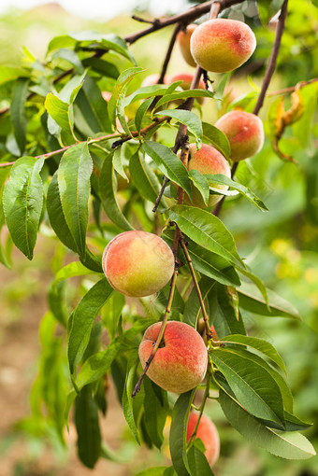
Operator: Tell me how far it is between pixel x=177, y=170 and the ripe peach near x=175, y=357. Round it.
Robot: about 17 cm
Operator: Could you estimate how far the green leaf near x=76, y=191 is from the camera? Round it.
Robot: about 63 cm
Operator: Is the ripe peach near x=175, y=357 more than 140 cm from where the picture was taken?
Robot: no
Operator: Quick one: depth of pixel x=177, y=170? Round it.
Robot: about 63 cm
Operator: How far from the green leaf near x=76, y=191 is pixel x=101, y=290? Round it.
Robot: about 11 cm
